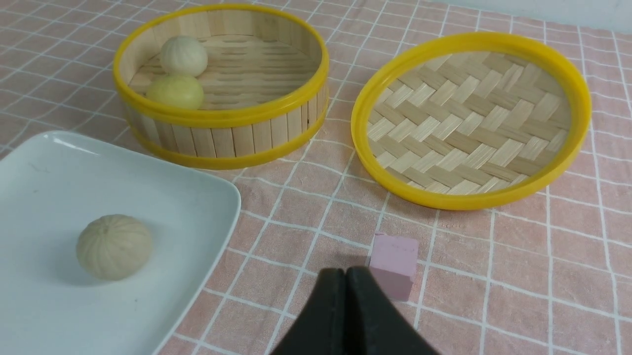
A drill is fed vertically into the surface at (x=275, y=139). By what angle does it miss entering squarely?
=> 89 degrees
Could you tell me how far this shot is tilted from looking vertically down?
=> 45 degrees
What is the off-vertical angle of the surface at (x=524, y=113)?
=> 60 degrees
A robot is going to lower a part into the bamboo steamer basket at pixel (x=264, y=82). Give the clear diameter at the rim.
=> 21.0 centimetres
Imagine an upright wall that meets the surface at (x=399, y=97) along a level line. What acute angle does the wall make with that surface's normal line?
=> 18 degrees
